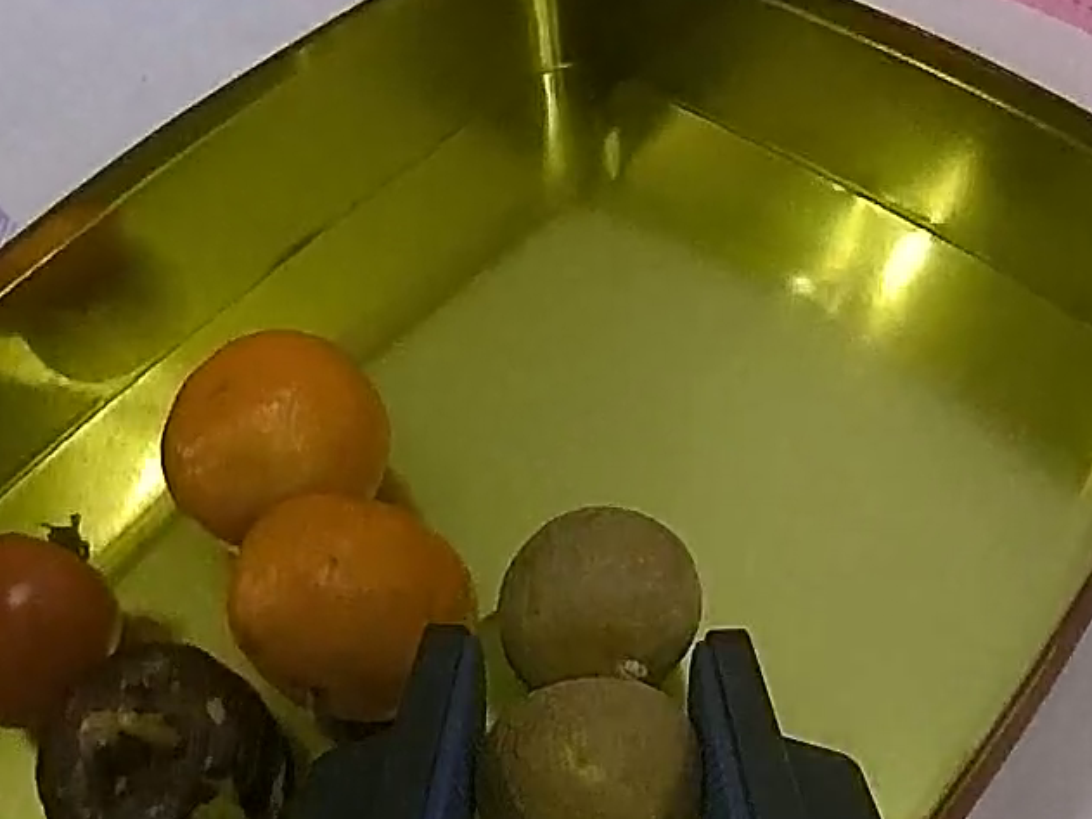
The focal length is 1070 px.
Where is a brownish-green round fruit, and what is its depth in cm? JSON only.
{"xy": [597, 596], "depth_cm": 11.7}
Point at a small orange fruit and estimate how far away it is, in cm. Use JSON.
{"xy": [272, 416], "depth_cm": 16.8}
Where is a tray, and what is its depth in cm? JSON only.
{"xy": [646, 220], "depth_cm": 23.0}
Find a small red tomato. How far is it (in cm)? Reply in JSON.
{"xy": [32, 612], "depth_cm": 15.4}
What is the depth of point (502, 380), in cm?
20.6
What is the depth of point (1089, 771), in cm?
15.1
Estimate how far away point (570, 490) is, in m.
0.190
